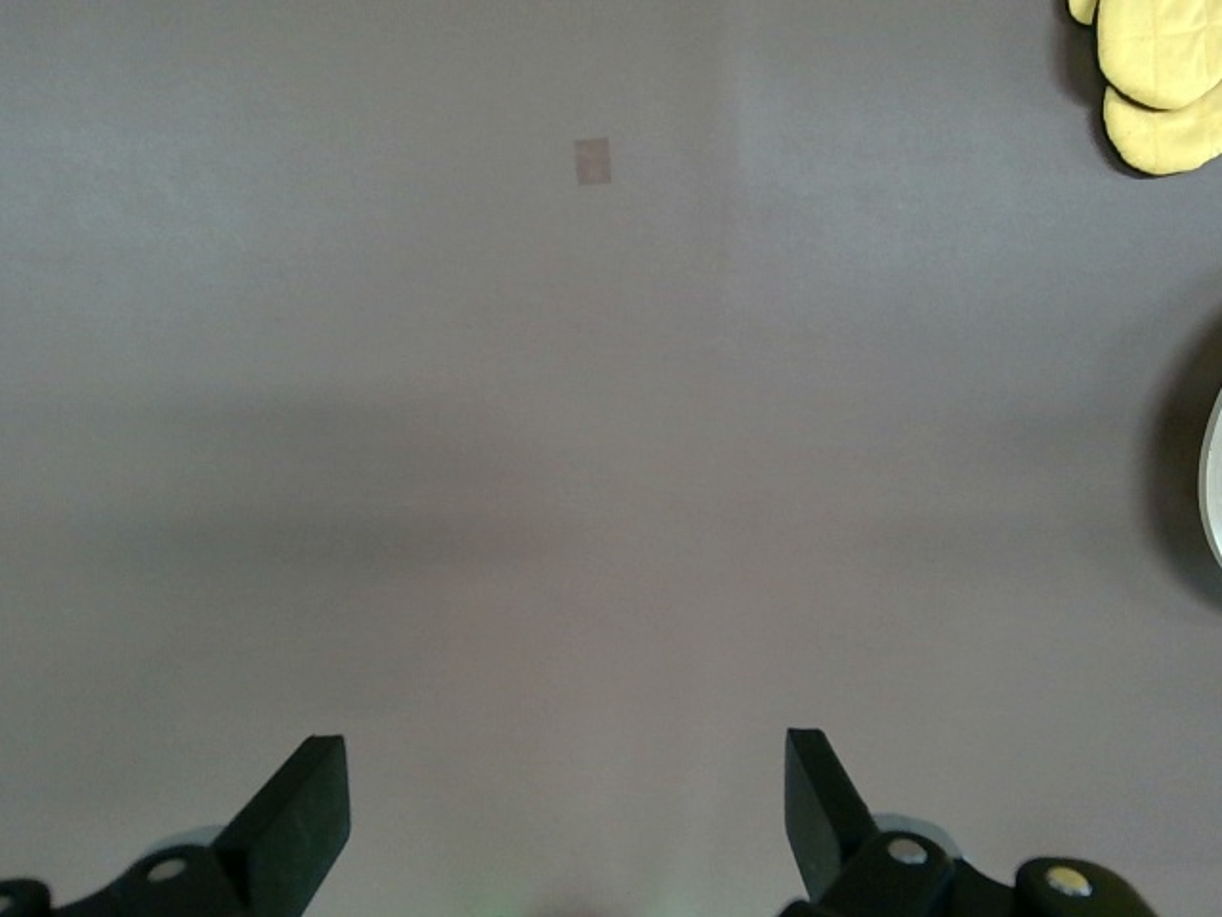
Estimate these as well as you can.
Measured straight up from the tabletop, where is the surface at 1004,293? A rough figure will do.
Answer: 0 centimetres
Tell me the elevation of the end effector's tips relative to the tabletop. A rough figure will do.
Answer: 40 centimetres
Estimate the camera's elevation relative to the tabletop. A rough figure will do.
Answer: 55 centimetres
